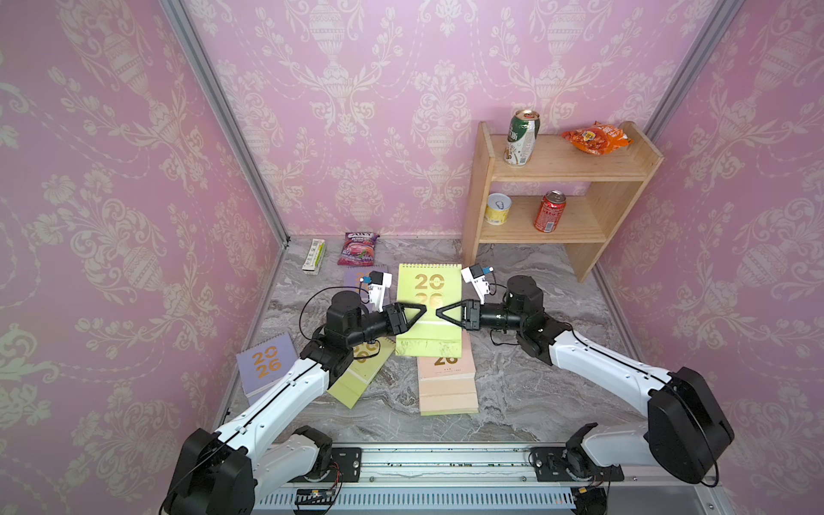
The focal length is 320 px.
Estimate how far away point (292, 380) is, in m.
0.524
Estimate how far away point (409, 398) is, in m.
0.855
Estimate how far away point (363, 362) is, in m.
0.903
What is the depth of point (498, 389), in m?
0.868
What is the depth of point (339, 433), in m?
0.804
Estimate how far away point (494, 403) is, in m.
0.846
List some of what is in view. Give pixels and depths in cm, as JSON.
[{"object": "purple candy bag", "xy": [358, 249], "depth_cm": 114.6}, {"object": "green white gum box", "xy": [313, 262], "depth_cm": 109.5}]
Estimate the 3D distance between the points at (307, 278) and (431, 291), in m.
0.559
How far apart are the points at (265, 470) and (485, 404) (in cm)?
53.9
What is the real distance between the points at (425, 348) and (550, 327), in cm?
27.0
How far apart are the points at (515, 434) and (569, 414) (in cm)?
15.7
